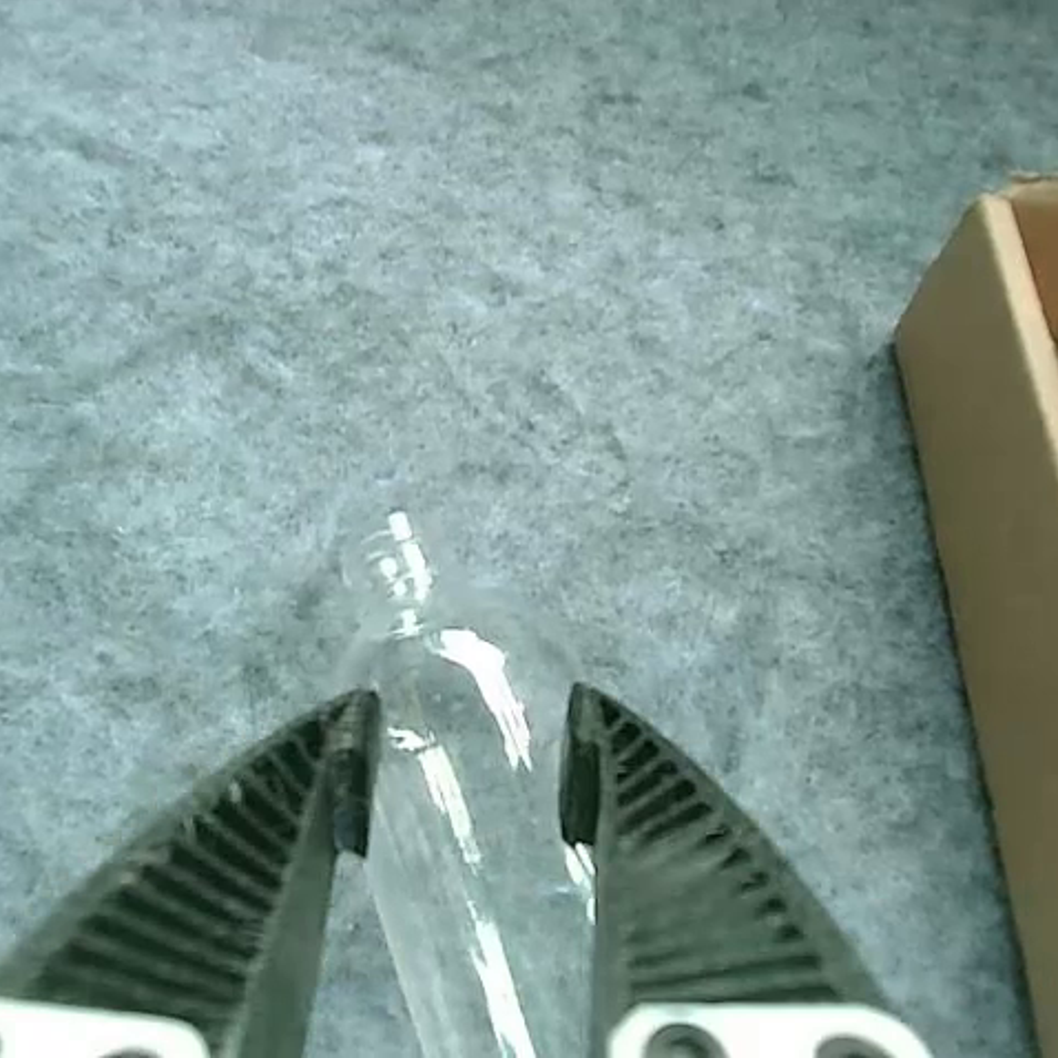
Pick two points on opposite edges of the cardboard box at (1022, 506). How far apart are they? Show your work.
Physical size: about 12.9 cm
Opposite edges: (1022, 184), (1022, 939)
Size in the image = 939 - 184 = 755 px
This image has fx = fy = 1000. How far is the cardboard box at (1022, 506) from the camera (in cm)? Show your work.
Distance = focal length * physical size / size in the image = 1000 * 12.9 / 755 = 17.1 cm
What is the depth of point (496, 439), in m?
0.199
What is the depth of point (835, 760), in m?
0.175
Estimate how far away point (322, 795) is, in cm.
11.0
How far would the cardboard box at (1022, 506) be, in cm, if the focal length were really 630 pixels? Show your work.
Distance = focal length * physical size / size in the image = 630 * 12.9 / 755 = 10.8 cm
